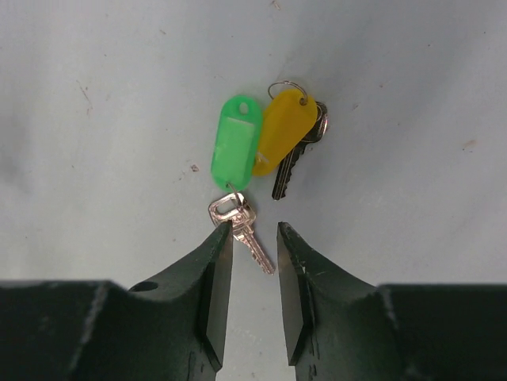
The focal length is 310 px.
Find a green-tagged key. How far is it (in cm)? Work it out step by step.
Location: (240, 125)
Endpoints: (227, 190), (245, 96)
Size in the image = √((245 - 227)² + (190 - 96)²) = 96 px
Physical size ≈ 5.0 cm
Distance = focal length × physical size / size in the image = 310 × 5.0 / 96 = 16.1 cm
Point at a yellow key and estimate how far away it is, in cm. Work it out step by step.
Location: (289, 119)
Endpoints: (257, 153), (308, 95)
Size in the image = √((308 - 257)² + (153 - 95)²) = 77 px
Physical size ≈ 3.8 cm
Distance = focal length × physical size / size in the image = 310 × 3.8 / 77 = 15.3 cm
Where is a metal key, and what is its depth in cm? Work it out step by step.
Location: (318, 131)
Endpoints: (273, 198), (326, 108)
Size in the image = √((326 - 273)² + (198 - 108)²) = 104 px
Physical size ≈ 5.3 cm
Distance = focal length × physical size / size in the image = 310 × 5.3 / 104 = 15.8 cm
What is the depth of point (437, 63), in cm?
14.1
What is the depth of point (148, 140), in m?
0.174
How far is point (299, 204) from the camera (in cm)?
17.2
